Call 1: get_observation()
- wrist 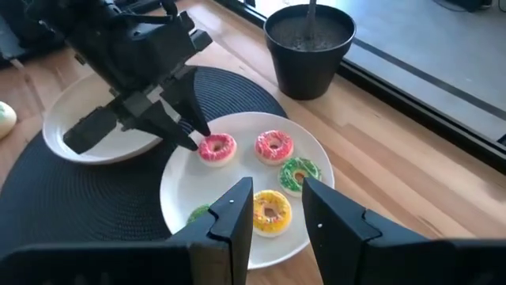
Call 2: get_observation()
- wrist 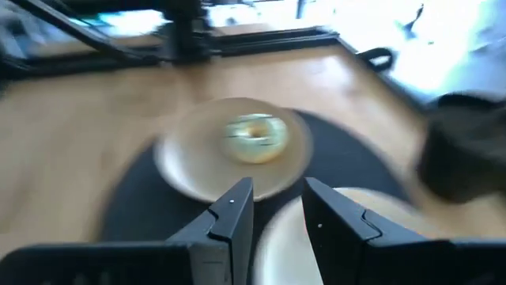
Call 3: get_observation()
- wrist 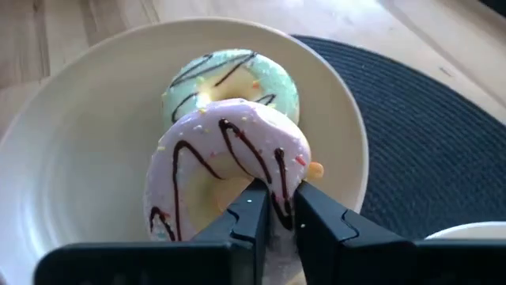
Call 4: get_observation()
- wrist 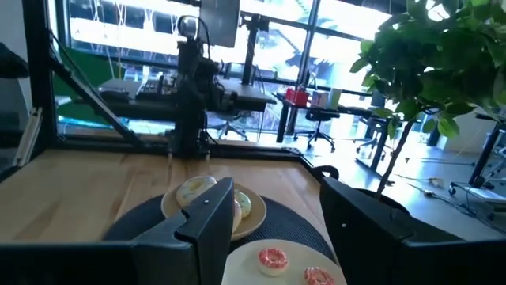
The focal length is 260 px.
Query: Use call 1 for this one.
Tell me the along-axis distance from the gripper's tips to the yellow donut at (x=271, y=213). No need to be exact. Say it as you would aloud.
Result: thirteen centimetres
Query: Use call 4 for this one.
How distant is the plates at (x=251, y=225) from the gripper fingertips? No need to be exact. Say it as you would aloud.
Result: thirty-nine centimetres
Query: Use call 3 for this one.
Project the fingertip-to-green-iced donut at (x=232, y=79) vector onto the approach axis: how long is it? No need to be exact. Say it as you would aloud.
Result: seven centimetres
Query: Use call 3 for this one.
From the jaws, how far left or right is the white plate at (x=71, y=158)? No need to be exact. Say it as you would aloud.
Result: left twelve centimetres
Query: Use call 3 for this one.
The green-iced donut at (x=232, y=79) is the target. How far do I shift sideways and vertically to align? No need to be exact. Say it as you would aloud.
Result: left three centimetres and up four centimetres
